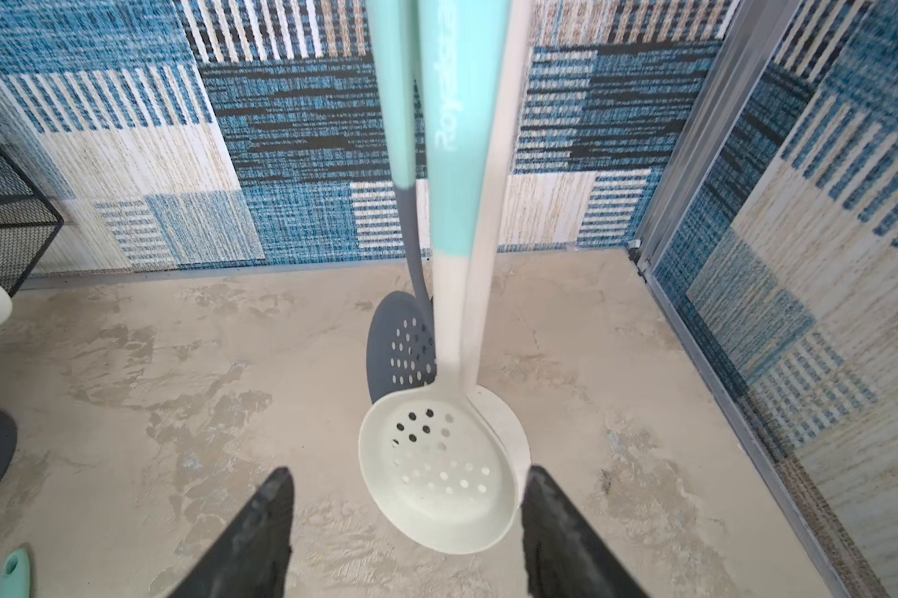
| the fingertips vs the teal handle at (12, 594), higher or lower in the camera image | Higher. |
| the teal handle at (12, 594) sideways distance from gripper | Left by 32 centimetres. |
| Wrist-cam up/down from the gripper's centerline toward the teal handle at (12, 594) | Down. |
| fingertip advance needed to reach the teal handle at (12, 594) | 11 centimetres. |
